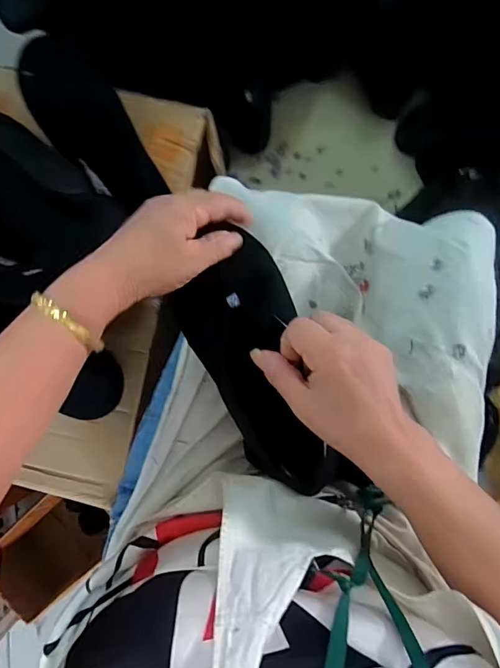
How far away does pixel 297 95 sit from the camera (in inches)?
34.12

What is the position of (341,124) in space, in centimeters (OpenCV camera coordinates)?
(17.8, -41.0, 87.3)

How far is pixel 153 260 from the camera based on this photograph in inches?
12.62

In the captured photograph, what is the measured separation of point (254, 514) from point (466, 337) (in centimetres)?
25.8

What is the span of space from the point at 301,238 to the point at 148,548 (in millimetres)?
316

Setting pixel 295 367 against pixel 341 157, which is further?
pixel 341 157

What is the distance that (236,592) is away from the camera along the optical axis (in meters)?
0.239

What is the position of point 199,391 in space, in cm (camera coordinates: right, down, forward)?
(-4.9, 5.6, 42.6)

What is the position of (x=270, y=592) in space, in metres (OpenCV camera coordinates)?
(0.011, 0.141, 0.237)

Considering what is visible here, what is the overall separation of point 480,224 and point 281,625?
41.9 cm

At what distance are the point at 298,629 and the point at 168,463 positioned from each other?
22.2 cm

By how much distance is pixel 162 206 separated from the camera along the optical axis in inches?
13.48

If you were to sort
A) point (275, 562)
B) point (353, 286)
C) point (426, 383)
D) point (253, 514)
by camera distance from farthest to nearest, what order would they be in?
point (353, 286)
point (426, 383)
point (253, 514)
point (275, 562)

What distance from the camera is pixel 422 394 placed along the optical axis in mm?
403

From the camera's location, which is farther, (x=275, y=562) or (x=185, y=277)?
(x=185, y=277)

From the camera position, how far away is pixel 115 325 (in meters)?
0.601

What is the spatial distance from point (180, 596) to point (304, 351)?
17.4 cm

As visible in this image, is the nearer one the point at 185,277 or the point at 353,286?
the point at 185,277

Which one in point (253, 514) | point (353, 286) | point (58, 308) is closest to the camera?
point (58, 308)

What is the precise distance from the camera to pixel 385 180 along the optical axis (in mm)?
897

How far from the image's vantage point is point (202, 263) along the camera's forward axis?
34.5cm

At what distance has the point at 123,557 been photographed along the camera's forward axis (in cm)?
36.9

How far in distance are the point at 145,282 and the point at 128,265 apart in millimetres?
17
